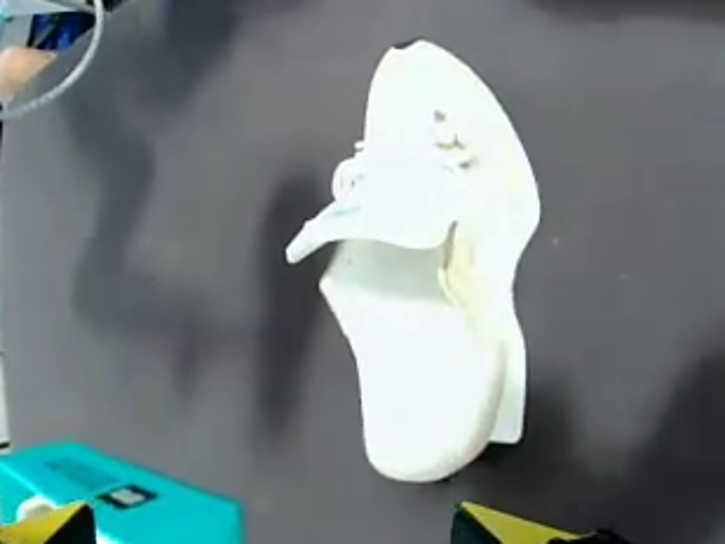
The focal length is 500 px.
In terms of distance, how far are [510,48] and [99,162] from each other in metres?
0.523

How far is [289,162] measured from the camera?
43.4 centimetres

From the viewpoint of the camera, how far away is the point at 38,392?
2.232 ft

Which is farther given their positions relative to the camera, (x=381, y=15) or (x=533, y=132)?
(x=381, y=15)

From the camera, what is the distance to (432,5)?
0.367 meters

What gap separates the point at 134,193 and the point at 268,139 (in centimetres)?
20.9

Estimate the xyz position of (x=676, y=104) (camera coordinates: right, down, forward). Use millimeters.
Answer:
(221, -119, 280)

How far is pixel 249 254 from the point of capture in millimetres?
453

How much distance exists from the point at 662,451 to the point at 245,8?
0.544m

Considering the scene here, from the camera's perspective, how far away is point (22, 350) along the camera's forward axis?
0.712 m

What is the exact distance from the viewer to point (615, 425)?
11.66 inches

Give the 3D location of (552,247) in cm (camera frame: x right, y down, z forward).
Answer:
(13.1, -1.9, 32.5)

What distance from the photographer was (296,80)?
431 millimetres

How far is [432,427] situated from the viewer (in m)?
0.257

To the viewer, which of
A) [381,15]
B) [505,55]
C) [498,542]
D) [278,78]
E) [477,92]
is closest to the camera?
[498,542]

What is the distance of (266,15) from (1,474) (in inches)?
26.54

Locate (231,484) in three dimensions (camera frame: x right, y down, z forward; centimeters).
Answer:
(-13.0, 21.6, 46.0)

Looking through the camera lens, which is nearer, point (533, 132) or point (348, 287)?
point (348, 287)

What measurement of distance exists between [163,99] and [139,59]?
0.304ft

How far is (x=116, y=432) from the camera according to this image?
1.846ft

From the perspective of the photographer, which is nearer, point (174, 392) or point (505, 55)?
point (505, 55)

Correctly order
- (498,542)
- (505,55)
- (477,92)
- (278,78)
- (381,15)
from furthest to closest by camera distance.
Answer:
1. (278,78)
2. (381,15)
3. (505,55)
4. (477,92)
5. (498,542)

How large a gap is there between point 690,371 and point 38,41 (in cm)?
281.7
